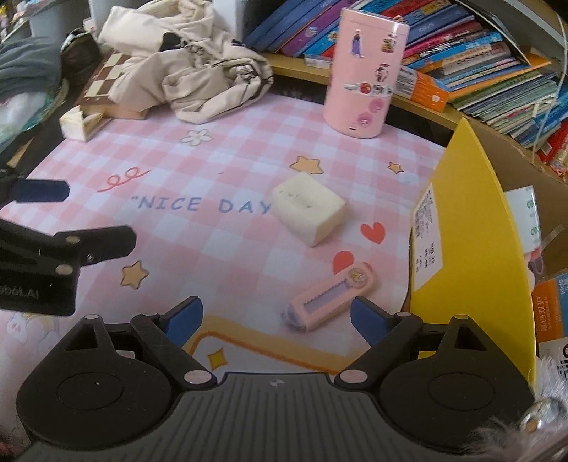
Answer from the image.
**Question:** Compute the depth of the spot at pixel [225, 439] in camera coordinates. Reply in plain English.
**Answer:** 3.6cm, roughly.

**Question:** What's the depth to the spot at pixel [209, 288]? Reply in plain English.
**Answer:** Close to 19.5cm.

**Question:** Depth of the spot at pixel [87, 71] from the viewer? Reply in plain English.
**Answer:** Roughly 32.0cm from the viewpoint.

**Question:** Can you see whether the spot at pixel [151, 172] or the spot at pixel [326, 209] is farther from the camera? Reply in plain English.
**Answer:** The spot at pixel [151, 172] is farther.

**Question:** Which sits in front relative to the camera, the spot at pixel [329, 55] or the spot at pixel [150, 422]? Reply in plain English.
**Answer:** It's the spot at pixel [150, 422].

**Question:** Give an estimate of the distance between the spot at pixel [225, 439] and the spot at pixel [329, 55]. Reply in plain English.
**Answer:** roughly 49.5cm

